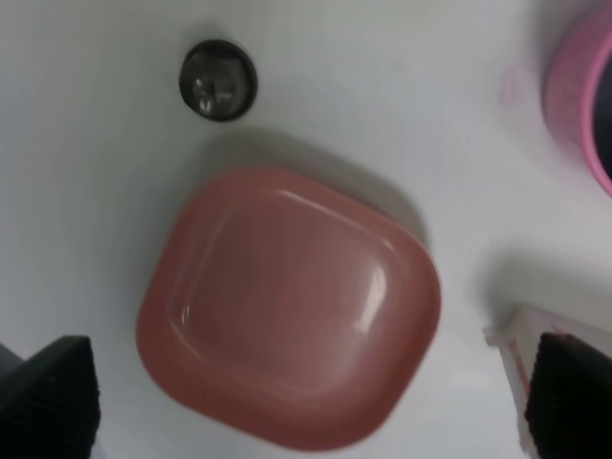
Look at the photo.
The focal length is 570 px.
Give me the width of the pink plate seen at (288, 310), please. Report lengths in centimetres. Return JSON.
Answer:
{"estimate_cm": 13.5}
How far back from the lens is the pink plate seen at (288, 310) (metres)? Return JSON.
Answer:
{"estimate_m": 0.294}
